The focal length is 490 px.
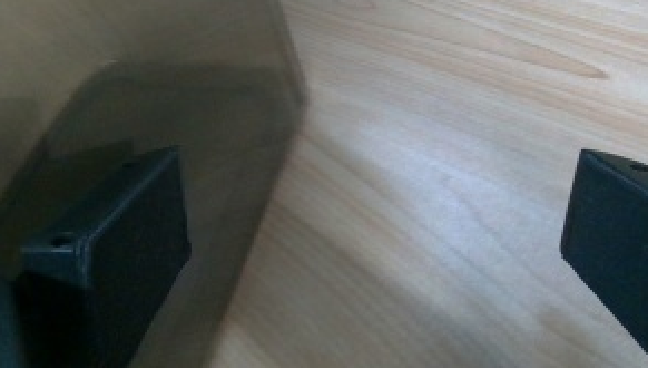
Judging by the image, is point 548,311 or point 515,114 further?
point 515,114

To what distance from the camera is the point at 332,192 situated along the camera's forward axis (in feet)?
0.53

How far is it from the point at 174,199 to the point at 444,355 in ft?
0.27

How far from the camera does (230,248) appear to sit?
0.16 m

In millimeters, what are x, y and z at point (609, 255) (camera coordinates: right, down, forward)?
(47, 12, 80)

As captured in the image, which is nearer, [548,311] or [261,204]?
[548,311]

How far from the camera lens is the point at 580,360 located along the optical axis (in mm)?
119

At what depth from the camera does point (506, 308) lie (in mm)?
129

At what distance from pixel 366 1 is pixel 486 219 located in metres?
0.11

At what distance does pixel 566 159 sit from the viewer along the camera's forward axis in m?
0.14

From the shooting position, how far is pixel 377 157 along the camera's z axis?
0.16 m

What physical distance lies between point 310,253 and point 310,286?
11 mm

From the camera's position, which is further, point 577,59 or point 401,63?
point 401,63

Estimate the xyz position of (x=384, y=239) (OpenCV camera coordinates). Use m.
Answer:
(0.018, 0.017, 0.149)

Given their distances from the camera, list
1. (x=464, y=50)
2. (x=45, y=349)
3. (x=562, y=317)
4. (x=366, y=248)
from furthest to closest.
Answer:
(x=464, y=50)
(x=366, y=248)
(x=562, y=317)
(x=45, y=349)

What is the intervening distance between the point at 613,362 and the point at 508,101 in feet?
0.27

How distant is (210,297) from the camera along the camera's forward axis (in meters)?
0.15

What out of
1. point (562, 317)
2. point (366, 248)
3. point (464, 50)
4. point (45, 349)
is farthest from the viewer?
point (464, 50)

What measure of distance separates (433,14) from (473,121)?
5.5cm

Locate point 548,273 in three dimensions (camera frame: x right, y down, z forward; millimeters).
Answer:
(60, 24, 131)

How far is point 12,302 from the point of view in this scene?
0.06 metres

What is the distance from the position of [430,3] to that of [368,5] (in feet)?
0.09

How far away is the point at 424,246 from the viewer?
0.14 metres
